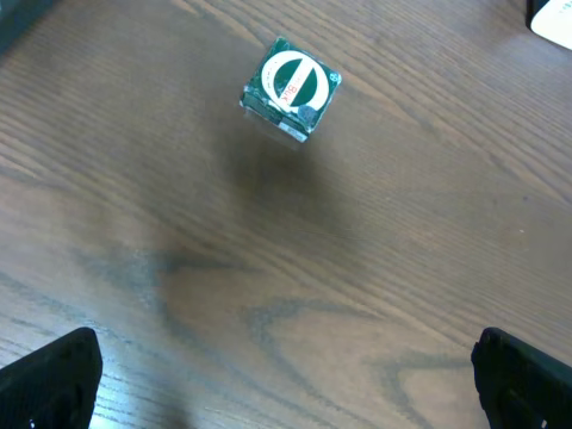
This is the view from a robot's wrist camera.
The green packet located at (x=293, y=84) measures 62 mm across.
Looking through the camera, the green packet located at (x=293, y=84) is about 306 mm away.
